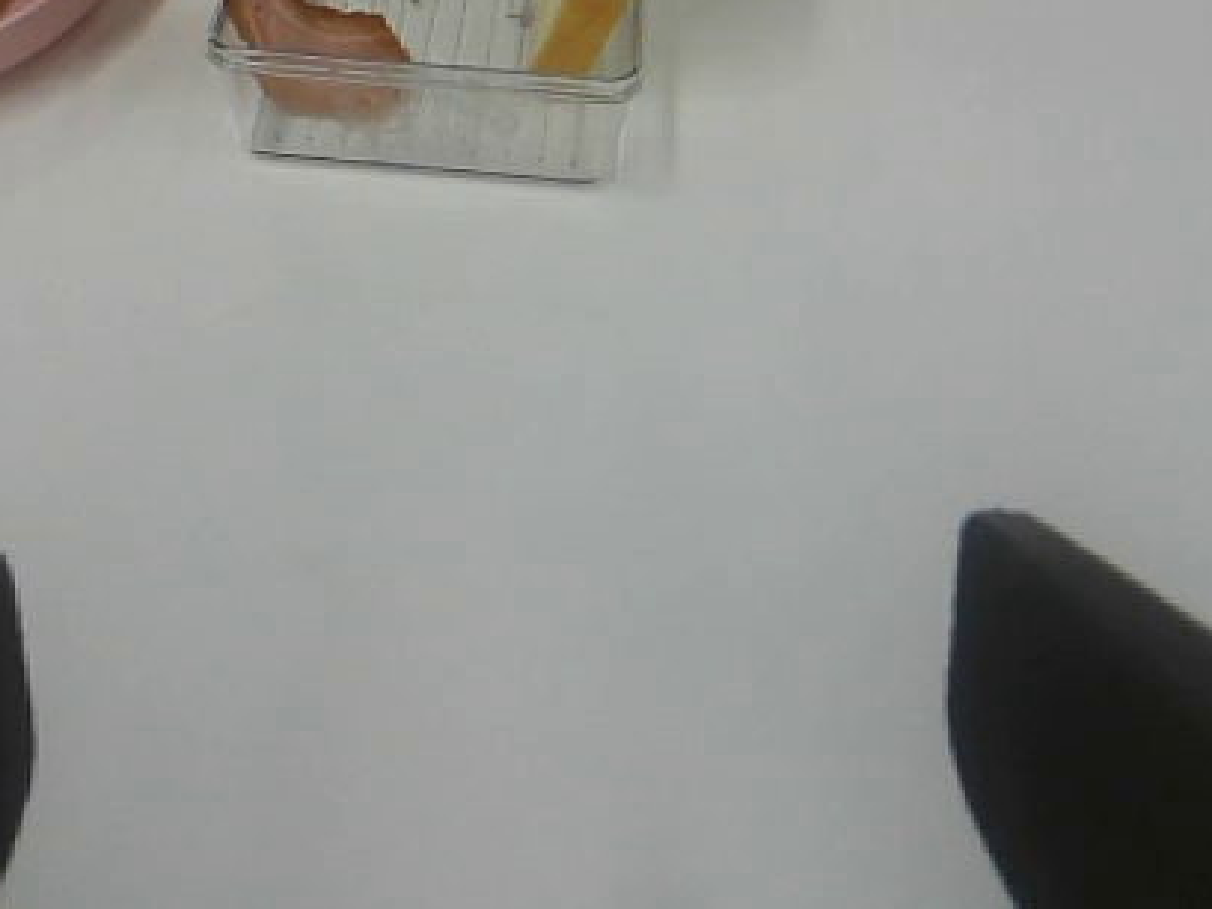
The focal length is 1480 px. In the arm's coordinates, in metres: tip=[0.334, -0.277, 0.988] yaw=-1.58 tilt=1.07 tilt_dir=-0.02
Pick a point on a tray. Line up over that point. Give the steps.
Tray: at (441, 111)
Where the gripper would land: below the picture
Gap right in the picture ≈ 0.002 m
Gap up in the picture ≈ 0.272 m
Picture right, in the arm's axes = (cos(yaw), sin(yaw)) = (cos(-1.58), sin(-1.58)) = (-0.009, -1.000)
Picture up, in the arm's axes = (-sin(yaw), cos(yaw)) = (1.000, -0.009)
Move = gap right * picture right + gap up * picture up = 0.002 * (-0.009, -1.000) + 0.272 * (1.000, -0.009) = (0.272, -0.004) m
Goal = tip + move = (0.334, -0.277) + (0.272, -0.004) = (0.606, -0.281) m
Length of the move = sqrt(0.272^2 + (-0.004)^2) = 0.272 m
Already lined up (within 0.02 m)? 0.272 >= 0.02, so no
